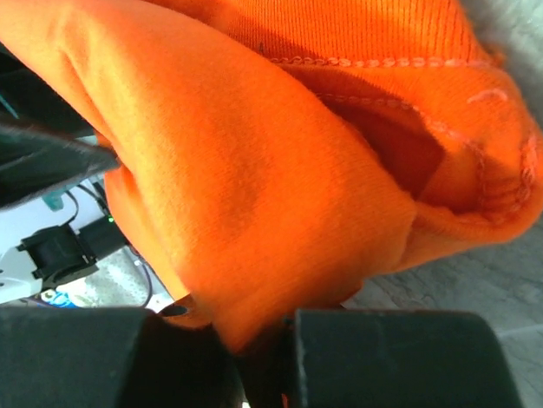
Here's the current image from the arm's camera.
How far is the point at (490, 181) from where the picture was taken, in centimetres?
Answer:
6.0
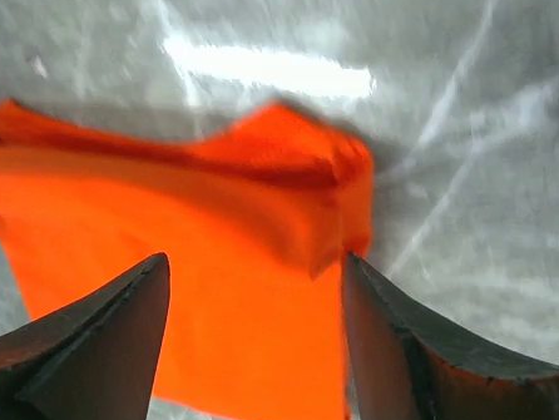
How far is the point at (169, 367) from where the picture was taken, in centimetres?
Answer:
29.5
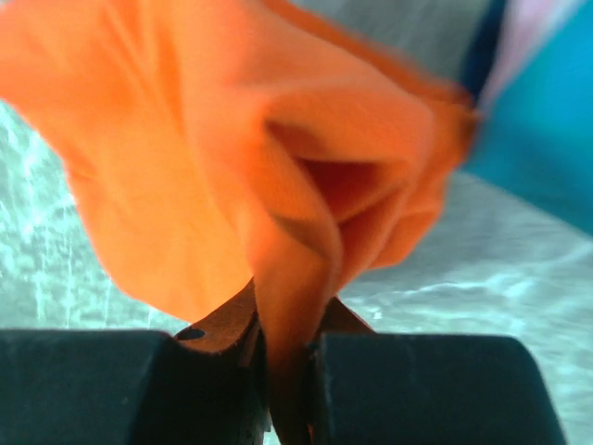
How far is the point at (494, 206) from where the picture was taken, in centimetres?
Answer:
19.7
